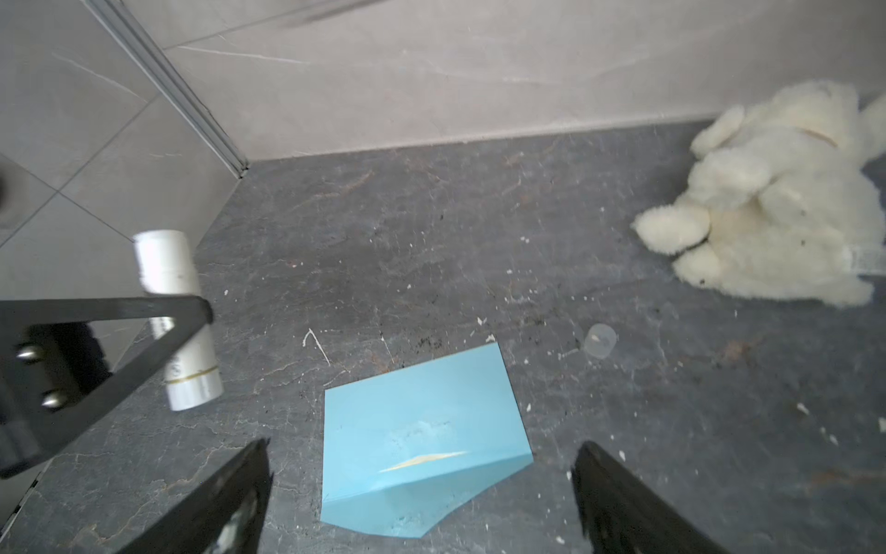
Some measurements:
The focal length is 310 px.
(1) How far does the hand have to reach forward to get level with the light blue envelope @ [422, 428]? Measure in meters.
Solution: 0.17 meters
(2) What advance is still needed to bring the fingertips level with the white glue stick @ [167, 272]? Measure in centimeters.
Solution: 9 centimeters
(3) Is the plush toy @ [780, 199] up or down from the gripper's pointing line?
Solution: up
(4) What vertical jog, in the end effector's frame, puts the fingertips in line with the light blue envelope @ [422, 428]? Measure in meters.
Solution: 0.20 meters down
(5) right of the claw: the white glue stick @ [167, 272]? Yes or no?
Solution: no
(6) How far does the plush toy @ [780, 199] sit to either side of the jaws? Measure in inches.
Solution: 11 inches right
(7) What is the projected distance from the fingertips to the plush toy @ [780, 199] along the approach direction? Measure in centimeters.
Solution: 19 centimeters
